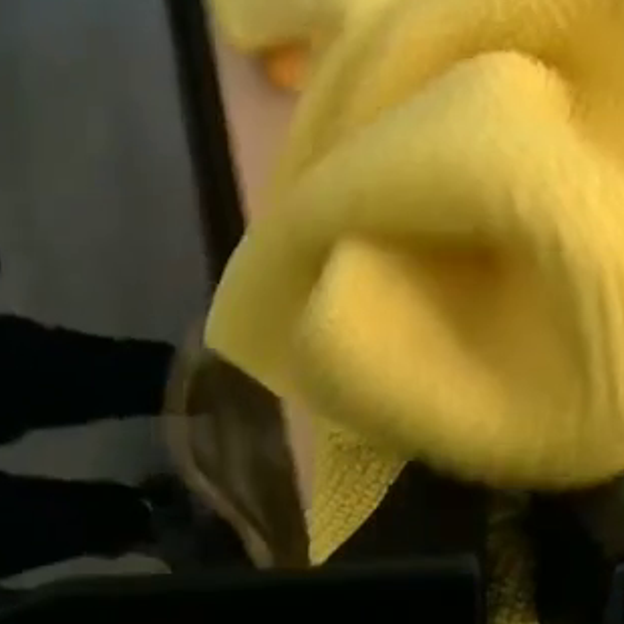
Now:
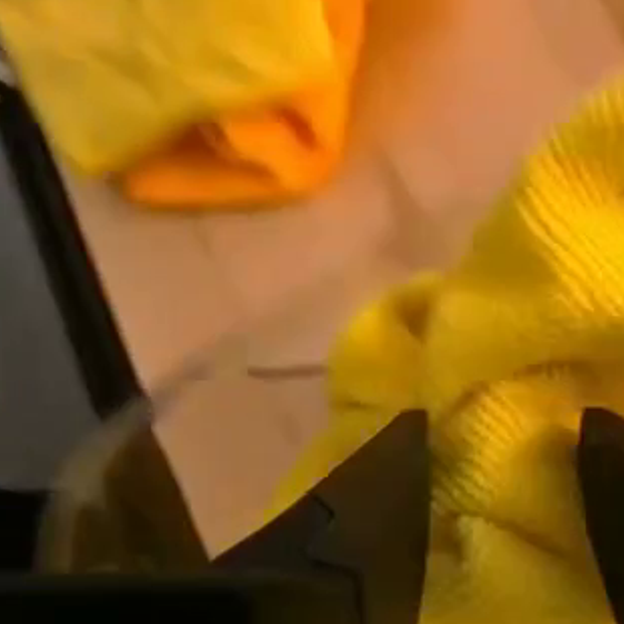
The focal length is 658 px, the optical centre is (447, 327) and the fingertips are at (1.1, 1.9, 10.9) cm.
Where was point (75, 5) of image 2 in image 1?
out of view
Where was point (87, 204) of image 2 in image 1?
[233, 78]
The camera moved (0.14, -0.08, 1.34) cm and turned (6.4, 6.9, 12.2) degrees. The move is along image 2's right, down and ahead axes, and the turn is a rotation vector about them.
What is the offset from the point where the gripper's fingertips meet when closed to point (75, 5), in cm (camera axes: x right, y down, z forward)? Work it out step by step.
In image 1: out of view, so can't triangulate
Depth by eye ≈ 20.8 cm
Right of the camera ≈ -11.9 cm
Down from the camera ≈ -10.4 cm
Offset = (right, down, depth) − fingertips = (-11.9, -10.4, 20.8) − (1.1, 1.9, 10.9) = (-13.0, -12.3, 9.9) cm
Between the fingers? no
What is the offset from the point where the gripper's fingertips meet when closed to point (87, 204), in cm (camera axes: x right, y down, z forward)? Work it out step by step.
In image 1: (233, 78)
Lens distortion: small, but the shift is too small to rely on once the turn is undone
Depth by eye ≈ 26.0 cm
Right of the camera ≈ -14.4 cm
Down from the camera ≈ -4.9 cm
Offset = (right, down, depth) − fingertips = (-14.4, -4.9, 26.0) − (1.1, 1.9, 10.9) = (-15.5, -6.8, 15.1) cm
Between the fingers? no
